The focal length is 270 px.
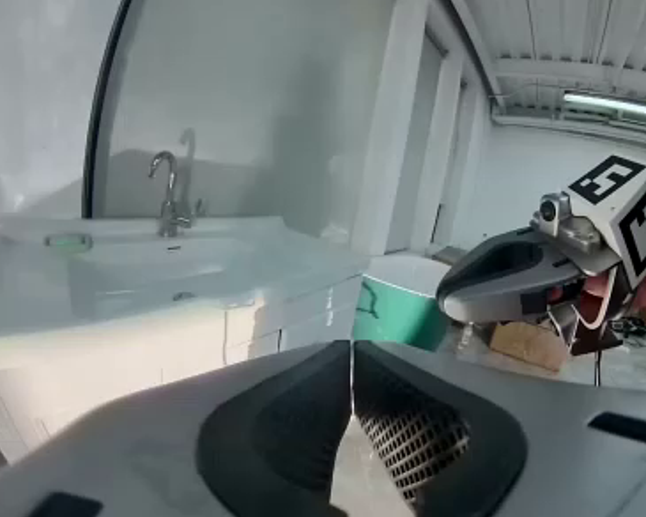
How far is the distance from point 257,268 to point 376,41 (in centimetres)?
169.0

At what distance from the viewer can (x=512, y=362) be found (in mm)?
1636

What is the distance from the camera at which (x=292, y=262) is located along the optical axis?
92.6cm

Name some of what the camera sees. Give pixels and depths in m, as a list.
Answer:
- cabinet (216, 340): 0.539 m

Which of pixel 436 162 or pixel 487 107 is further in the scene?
pixel 487 107

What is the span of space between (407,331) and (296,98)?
46.81 inches

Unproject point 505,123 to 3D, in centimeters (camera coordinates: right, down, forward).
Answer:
(289.1, -206.6, 331.0)

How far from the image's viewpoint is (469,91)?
2.79m

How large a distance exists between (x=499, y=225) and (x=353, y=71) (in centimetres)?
345.5

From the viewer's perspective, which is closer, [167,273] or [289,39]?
[167,273]

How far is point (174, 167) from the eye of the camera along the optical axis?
0.70 m

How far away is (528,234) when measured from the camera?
194mm

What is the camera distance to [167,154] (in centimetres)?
64.1

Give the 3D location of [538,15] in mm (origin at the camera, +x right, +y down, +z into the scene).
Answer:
(1942, -2117, 1331)

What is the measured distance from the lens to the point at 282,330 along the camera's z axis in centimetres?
67.8

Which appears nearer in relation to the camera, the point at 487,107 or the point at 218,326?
the point at 218,326

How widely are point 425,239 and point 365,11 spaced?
7.007 ft

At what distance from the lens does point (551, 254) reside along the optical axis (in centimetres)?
16.5
